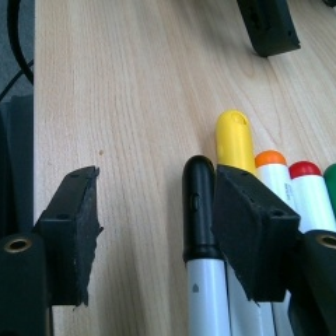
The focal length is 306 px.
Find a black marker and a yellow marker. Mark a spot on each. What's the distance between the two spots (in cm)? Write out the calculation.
Black marker: at (199, 203), depth: about 12.5 cm
Yellow marker: at (234, 138), depth: about 14.0 cm
Offset in the image plane: about 3.5 cm
Depth offset = 14.0 - 12.5 = 1.5 cm
Total distance = sqrt(offset in the image plane^2 + depth offset^2) = sqrt(3.5^2 + 1.5^2) = 3.8 cm
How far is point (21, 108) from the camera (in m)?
0.240
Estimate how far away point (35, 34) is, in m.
0.191
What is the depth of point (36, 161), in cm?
14.8
